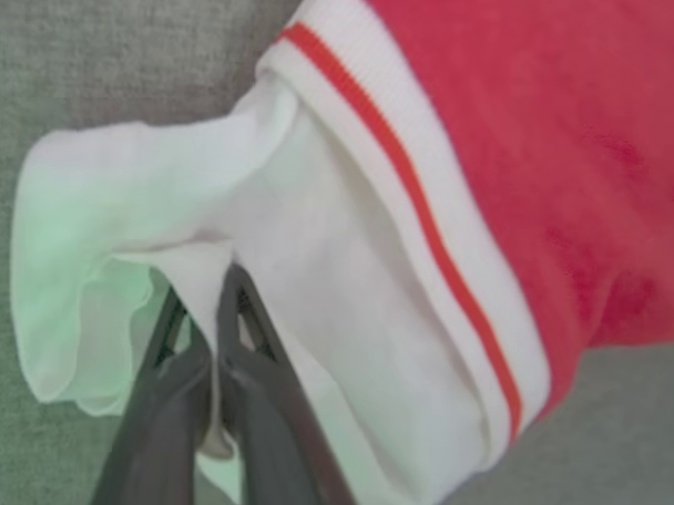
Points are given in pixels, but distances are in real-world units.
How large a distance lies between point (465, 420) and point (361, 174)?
0.055 metres

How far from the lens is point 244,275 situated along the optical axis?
0.312 feet

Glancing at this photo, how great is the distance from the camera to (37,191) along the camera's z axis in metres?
0.081

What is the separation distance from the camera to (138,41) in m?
0.090

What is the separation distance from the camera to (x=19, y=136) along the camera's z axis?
0.084 m

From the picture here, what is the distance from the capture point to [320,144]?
0.102 metres

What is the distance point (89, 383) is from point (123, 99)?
0.055m

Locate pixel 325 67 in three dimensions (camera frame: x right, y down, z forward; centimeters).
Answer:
(-0.2, -3.3, 9.6)

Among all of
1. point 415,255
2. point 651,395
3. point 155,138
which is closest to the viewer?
point 155,138

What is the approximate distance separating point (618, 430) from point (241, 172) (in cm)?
16.0

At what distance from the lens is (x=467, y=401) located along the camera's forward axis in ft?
0.392

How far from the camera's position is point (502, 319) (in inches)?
4.73

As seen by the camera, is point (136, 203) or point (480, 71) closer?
point (136, 203)

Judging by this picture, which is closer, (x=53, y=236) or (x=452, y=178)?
(x=53, y=236)

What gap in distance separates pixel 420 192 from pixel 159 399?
0.061 metres

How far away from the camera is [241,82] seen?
0.331 feet

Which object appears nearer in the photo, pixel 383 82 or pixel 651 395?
pixel 383 82

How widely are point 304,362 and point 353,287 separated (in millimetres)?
19

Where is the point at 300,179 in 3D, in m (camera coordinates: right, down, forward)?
(-0.007, -0.014, 0.102)

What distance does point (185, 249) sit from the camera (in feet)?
0.307

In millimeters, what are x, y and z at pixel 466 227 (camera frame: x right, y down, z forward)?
(24, -5, 113)

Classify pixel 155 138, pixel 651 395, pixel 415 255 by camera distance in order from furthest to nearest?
pixel 651 395
pixel 415 255
pixel 155 138

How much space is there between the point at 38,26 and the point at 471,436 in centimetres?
11.5
